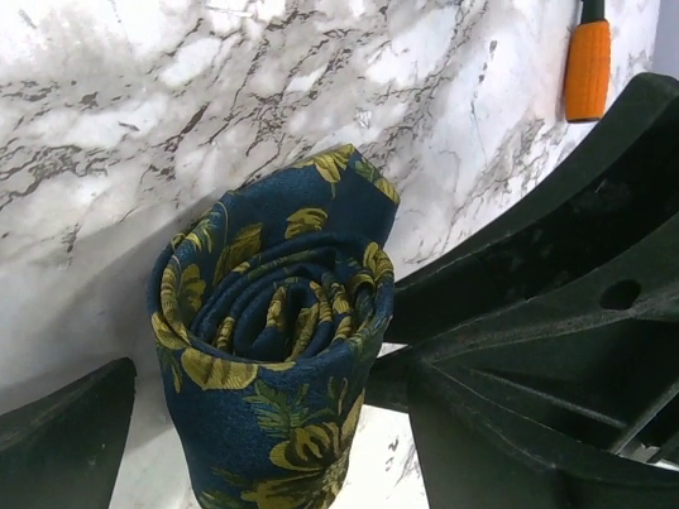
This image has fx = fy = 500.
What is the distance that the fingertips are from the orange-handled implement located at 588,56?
Approximately 0.344m
